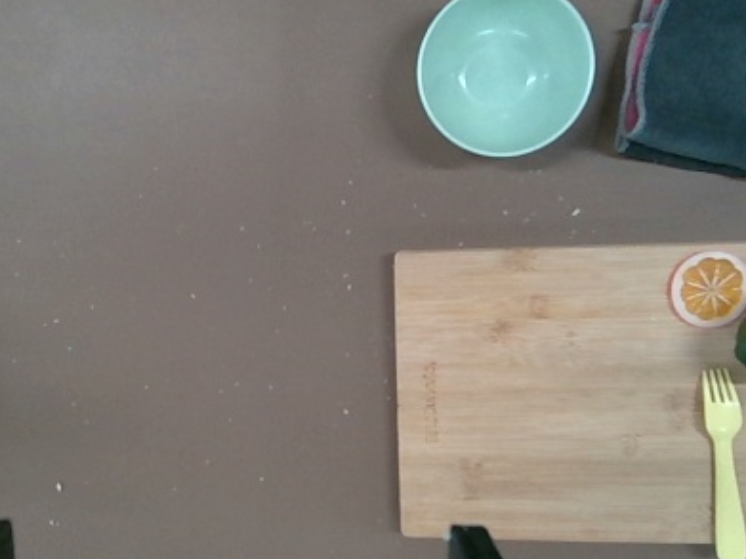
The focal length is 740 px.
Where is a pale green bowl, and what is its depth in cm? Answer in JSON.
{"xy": [504, 56], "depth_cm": 54.3}
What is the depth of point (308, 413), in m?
0.624
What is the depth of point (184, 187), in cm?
61.1
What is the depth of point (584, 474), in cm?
58.2
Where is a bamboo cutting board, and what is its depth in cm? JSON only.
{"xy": [552, 367], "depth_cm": 57.3}
